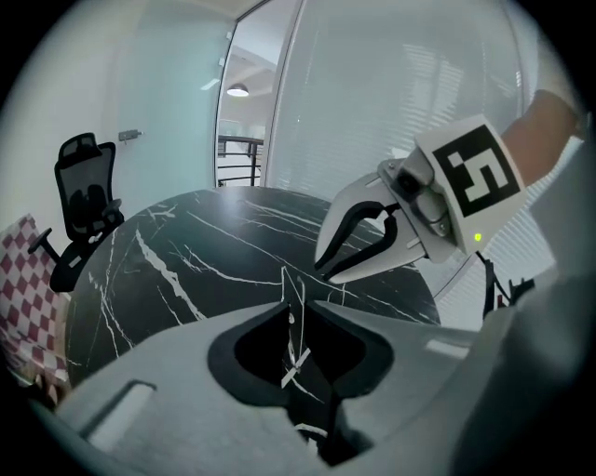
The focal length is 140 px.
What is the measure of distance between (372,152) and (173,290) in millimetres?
720

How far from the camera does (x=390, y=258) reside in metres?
0.118

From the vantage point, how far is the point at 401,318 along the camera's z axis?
0.626ft

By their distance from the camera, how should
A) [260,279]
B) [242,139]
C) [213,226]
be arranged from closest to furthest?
[260,279] < [213,226] < [242,139]

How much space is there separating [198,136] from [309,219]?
60.95 inches

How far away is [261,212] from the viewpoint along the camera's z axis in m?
0.413

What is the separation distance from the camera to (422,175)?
0.078m

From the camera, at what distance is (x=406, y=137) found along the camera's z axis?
0.386 metres

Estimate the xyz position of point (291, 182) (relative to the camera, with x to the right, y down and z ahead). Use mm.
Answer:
(-39, -301, 781)

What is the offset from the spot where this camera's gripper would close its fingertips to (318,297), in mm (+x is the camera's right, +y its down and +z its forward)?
(24, 46, 99)

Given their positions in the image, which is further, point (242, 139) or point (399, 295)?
point (242, 139)

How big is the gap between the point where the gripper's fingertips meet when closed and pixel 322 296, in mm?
118

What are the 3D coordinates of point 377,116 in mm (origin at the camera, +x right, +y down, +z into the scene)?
(317, -471, 415)

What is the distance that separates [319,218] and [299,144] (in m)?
0.474

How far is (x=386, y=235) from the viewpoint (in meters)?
0.128

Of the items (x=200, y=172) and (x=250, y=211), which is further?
(x=200, y=172)

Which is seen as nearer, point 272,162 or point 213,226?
point 213,226

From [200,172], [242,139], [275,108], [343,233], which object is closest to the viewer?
[343,233]

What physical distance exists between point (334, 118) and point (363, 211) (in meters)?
0.637

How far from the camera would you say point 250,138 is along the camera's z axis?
1.738 metres

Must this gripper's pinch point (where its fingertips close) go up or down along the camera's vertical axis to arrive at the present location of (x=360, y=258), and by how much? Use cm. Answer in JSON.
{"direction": "up", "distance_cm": 2.9}

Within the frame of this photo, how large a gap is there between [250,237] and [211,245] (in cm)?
8.5

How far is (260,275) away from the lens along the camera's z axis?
225mm

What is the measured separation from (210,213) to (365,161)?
1.970 ft

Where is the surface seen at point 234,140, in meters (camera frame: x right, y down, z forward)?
(-0.833, -1.237, 1.556)

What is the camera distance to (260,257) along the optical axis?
0.258m

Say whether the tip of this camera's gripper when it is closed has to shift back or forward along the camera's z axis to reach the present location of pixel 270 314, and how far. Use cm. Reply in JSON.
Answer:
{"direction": "back", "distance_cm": 2.8}
